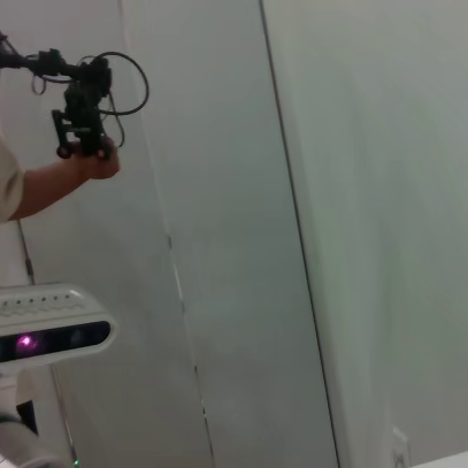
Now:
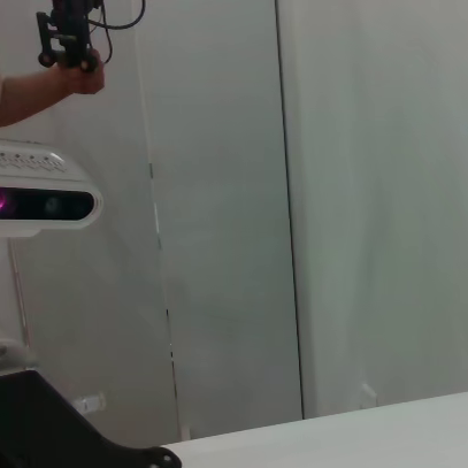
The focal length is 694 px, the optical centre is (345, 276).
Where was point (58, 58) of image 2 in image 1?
[74, 149]
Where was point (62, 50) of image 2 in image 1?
[78, 140]
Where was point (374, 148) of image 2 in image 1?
[377, 203]
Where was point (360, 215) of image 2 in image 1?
[371, 266]
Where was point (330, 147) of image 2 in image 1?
[337, 203]
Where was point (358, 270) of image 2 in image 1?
[375, 319]
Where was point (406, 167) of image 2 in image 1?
[409, 219]
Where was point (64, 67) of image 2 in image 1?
[81, 156]
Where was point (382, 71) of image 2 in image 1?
[377, 131]
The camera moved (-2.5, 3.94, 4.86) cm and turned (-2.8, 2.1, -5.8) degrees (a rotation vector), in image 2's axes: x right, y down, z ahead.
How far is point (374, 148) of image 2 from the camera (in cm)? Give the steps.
Same point in image 1: (377, 203)
Lens distortion: small
With the camera's turn undone = (377, 203) rotated by (2.8, -2.1, 5.8) degrees = (361, 171)
Parallax in y = 171 - 148 = 23 px
Pixels from centre = 171 - 276 = -105 px
Depth = (focal length × move down - pixels from centre × move ahead) / parallax = (694 × 3.94 - (-105) × 4.86) / 23 = (2734.36 - (-510.3)) / 23 = 3244.66 / 23 = 141.1 cm
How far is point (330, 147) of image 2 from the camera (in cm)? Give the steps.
Same point in image 1: (337, 203)
Lens distortion: small
With the camera's turn undone = (337, 203) rotated by (2.8, -2.1, 5.8) degrees = (321, 167)
Parallax in y = 167 - 147 = 20 px
Pixels from centre = 167 - 276 = -109 px
Depth = (focal length × move down - pixels from centre × move ahead) / parallax = (694 × 3.94 - (-109) × 4.86) / 20 = (2734.36 - (-529.74)) / 20 = 3264.1 / 20 = 163.2 cm
